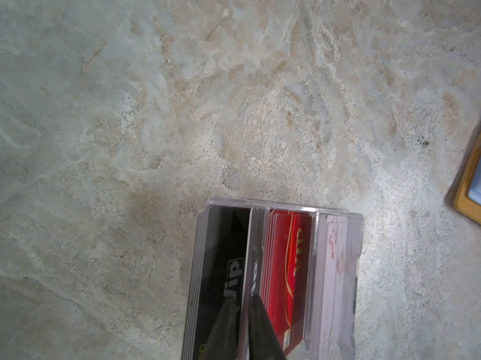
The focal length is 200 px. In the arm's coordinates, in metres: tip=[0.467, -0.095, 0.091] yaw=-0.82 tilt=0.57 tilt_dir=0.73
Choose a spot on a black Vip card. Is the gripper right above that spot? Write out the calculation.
Black Vip card: pixel (224, 280)
Going straight down, the gripper lands at: (239, 296)
Offset right in the picture ~ -0.008 m
Offset up in the picture ~ 0.008 m
Picture right, in the arm's axes = (cos(yaw), sin(yaw)) = (cos(-0.82), sin(-0.82)) = (0.682, -0.731)
Picture up, in the arm's axes = (-sin(yaw), cos(yaw)) = (0.731, 0.682)
Move = offset right * picture right + offset up * picture up = -0.008 * (0.682, -0.731) + 0.008 * (0.731, 0.682) = (0.000, 0.011) m
Target = tip + move = (0.467, -0.095) + (0.000, 0.011) = (0.467, -0.084) m
Length of the move = sqrt(0.000**2 + 0.011**2) = 0.011 m
Lined up (within 0.02 m)? 0.011 < 0.02, so yes
